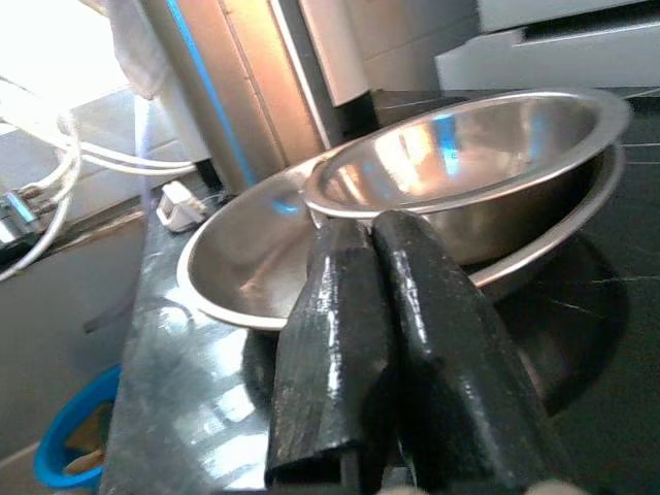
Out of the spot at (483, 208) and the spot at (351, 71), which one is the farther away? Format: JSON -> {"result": "spot at (351, 71)"}
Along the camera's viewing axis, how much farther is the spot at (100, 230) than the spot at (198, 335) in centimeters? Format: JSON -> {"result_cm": 28.2}
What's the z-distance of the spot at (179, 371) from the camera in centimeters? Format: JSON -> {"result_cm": 17.6}
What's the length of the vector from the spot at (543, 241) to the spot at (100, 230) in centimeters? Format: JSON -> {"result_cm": 48.7}
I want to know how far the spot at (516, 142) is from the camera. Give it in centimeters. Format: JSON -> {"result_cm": 18.3}
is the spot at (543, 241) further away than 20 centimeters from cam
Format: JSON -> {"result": false}
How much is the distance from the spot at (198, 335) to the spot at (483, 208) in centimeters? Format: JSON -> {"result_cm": 14.1}
